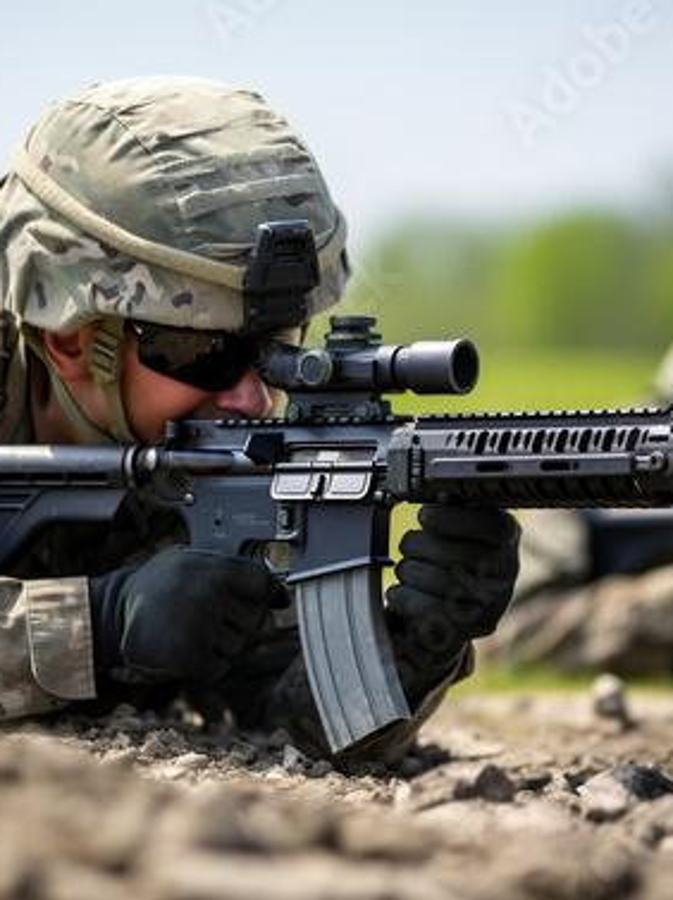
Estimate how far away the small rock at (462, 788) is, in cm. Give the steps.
Opposite edges: (395, 797), (514, 785)
Physical span ≈ 23.6 cm
Apparent span = √((514 - 395)² + (797 - 785)²) = 120 px
Focal length ≈ 1610 px
Depth = focal length × physical span / apparent span = 1610 × 23.6 / 120 = 316.6 cm
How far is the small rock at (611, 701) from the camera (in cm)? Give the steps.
Opposite edges: (611, 674), (623, 728)
Physical span ≈ 22.2 cm
Apparent span = √((623 - 611)² + (728 - 674)²) = 55 px
Depth = focal length × physical span / apparent span = 1610 × 22.2 / 55 = 649.9 cm
